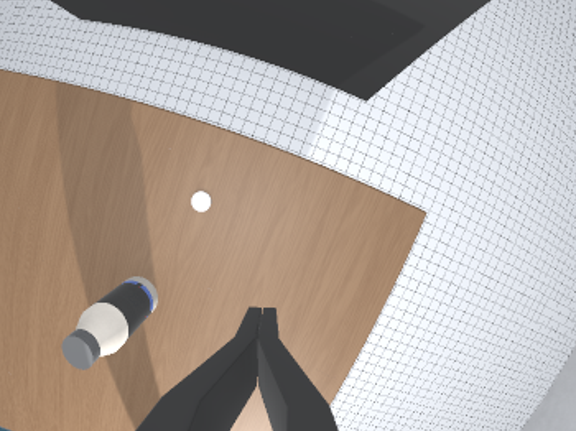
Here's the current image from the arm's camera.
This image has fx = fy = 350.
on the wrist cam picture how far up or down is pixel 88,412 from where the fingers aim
down 9.5 inches

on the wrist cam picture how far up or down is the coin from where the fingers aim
up 1.7 inches

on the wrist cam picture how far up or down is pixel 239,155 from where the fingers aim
up 3.4 inches

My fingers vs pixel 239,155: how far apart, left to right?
left 1.4 inches

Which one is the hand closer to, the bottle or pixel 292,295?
the bottle

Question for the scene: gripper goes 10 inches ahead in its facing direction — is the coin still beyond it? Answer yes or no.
no

